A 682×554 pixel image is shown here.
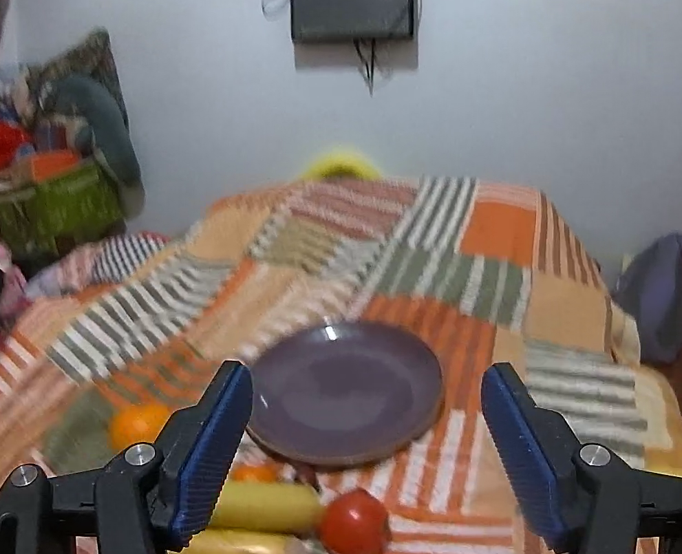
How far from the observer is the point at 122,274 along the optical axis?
0.940 meters

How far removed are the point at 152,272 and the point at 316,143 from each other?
3.217ft

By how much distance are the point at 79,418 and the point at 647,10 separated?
173.7 cm

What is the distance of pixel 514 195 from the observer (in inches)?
28.82

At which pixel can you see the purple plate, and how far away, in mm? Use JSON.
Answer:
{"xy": [345, 391], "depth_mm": 394}

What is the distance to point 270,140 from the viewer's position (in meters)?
1.456

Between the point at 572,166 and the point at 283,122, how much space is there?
1.018m

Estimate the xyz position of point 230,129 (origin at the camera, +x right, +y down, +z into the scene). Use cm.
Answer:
(-41.3, -54.1, 146.7)

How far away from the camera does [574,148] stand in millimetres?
1236

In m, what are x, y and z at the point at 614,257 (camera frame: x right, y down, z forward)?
(1.033, -0.071, 1.371)

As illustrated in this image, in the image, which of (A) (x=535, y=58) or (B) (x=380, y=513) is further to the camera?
(A) (x=535, y=58)

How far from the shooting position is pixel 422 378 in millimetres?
387

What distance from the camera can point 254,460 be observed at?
32.8 cm

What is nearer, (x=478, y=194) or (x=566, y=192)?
(x=478, y=194)

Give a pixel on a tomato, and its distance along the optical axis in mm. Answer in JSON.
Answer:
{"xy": [355, 522], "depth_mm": 235}

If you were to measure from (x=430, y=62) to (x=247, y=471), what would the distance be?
129.9 cm

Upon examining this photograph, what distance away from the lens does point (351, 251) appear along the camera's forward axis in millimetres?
631

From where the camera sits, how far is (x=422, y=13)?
1.148 m

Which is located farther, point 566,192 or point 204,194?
point 204,194
